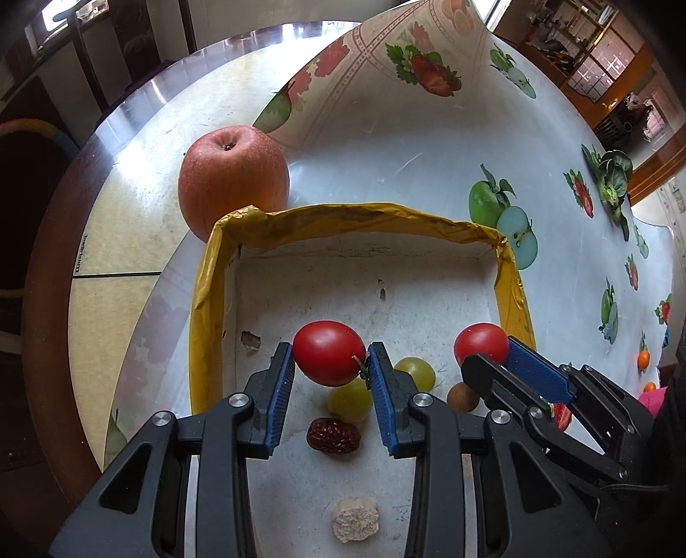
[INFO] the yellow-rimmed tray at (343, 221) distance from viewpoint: 0.138 m.
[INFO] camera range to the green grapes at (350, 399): 0.128 m.
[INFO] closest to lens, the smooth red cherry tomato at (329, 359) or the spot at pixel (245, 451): The spot at pixel (245, 451).
